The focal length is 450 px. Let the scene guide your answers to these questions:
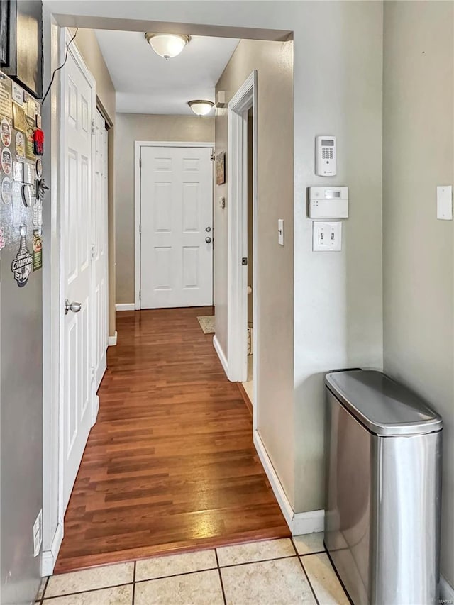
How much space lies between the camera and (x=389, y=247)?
174 centimetres

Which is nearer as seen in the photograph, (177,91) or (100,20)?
(100,20)

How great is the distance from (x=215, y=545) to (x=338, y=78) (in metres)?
1.88

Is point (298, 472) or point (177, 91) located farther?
point (177, 91)

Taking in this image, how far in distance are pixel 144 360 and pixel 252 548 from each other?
7.95 feet

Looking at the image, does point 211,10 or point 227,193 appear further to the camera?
point 227,193

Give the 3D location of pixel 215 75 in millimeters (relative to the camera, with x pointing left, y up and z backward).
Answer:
(100, 1944, -3830)

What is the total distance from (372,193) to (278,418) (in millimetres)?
1060

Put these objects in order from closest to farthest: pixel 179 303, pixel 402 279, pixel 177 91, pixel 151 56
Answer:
pixel 402 279
pixel 151 56
pixel 177 91
pixel 179 303

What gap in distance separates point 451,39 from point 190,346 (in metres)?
3.45

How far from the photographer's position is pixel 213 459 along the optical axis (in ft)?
7.83

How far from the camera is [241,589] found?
5.10ft

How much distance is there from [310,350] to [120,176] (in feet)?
15.5

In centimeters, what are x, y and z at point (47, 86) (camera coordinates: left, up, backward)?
(63, 76, -157)

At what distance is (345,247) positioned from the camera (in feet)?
5.80

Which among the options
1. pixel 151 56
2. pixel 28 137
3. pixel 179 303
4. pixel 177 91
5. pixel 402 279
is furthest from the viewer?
pixel 179 303

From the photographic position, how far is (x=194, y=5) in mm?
1588

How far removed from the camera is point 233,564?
167 centimetres

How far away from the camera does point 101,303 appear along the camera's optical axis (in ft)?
11.6

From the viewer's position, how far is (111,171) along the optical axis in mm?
4117

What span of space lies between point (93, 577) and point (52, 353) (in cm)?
82

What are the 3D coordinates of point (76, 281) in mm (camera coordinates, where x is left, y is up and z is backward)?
(741, 101, -2197)

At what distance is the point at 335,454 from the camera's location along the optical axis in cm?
163
